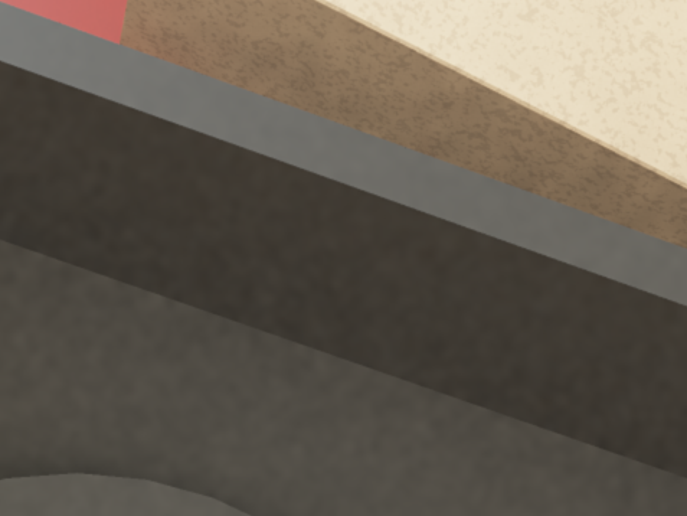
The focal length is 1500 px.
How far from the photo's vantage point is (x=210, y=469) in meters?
0.433

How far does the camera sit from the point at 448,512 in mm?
445

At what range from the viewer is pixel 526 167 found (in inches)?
16.84

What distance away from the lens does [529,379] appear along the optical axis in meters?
0.425

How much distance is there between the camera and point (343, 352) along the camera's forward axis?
448 mm

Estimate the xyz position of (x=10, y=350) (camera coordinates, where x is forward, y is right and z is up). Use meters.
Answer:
(0.431, -0.096, -0.027)

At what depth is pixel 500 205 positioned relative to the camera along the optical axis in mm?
350

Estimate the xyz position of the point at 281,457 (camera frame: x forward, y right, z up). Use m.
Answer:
(0.439, -0.018, -0.059)

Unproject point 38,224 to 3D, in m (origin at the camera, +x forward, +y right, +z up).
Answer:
(0.421, -0.086, 0.010)

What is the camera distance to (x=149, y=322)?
1.454 feet

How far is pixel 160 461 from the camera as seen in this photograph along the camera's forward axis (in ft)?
1.412

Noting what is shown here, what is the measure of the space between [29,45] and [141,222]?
75mm

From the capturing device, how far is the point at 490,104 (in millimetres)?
407
